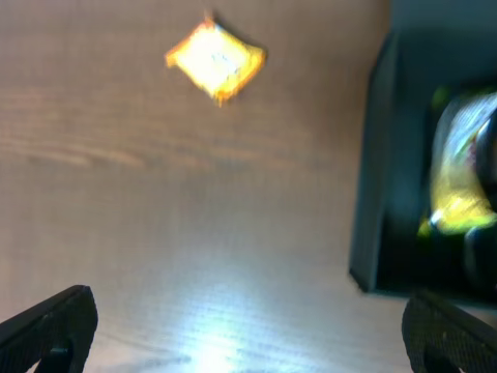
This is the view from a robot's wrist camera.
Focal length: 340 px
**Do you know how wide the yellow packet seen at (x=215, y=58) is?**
6.8 centimeters

